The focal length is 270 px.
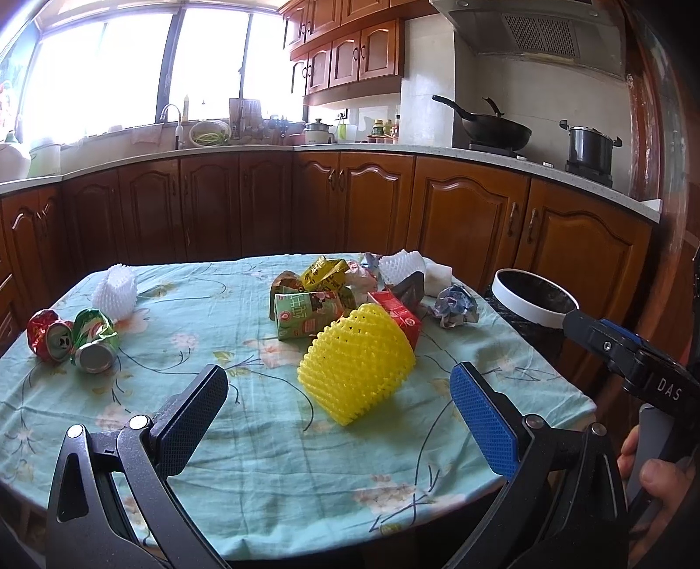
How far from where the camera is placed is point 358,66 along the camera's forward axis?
127.1cm

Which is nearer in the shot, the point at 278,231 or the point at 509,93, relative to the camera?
the point at 509,93

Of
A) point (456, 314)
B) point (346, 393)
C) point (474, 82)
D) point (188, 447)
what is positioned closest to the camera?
point (188, 447)

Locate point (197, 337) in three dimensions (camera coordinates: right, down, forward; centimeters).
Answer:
(-17.6, 6.3, 30.6)

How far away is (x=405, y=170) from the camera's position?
0.99m

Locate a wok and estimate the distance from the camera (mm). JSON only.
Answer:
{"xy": [495, 127], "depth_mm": 779}

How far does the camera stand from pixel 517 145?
80.7 cm

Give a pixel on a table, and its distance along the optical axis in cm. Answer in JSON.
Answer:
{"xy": [245, 459], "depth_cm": 17.1}

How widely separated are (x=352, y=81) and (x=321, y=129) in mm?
413

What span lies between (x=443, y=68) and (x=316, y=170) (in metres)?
0.92

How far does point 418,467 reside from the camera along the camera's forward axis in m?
0.17

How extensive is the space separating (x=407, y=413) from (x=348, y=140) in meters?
1.62

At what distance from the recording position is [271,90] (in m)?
1.85

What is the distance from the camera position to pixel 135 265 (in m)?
1.18

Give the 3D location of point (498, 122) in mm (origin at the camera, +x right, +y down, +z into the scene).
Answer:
(624, -634, 757)

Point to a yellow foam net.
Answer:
(357, 366)

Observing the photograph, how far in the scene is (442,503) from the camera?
0.451 feet

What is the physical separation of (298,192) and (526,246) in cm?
131.9

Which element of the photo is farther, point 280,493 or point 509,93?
point 509,93

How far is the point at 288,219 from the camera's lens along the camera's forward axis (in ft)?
5.67
